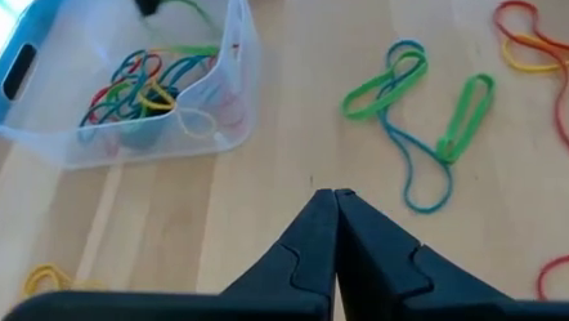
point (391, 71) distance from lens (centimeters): 31
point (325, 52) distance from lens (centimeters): 34
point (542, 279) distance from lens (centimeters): 22
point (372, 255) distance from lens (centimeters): 7
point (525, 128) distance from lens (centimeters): 26
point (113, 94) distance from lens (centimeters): 37
